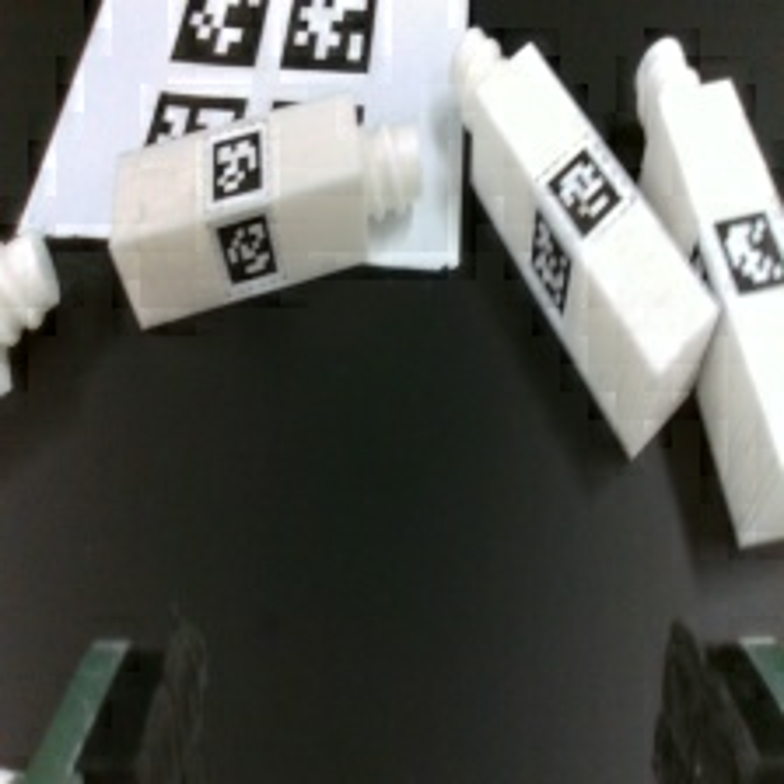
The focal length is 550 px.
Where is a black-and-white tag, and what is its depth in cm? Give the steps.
Position in the image: (323, 33)
Edges: (288, 36), (372, 36)
Apparent size = 372 - 288 = 84 px
Real size ≈ 4.5 cm
Distance = focal length × real size / apparent size = 550 × 4.5 / 84 = 29.5 cm
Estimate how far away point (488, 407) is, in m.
0.215
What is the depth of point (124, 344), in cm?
23.6
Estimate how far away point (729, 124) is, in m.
0.213
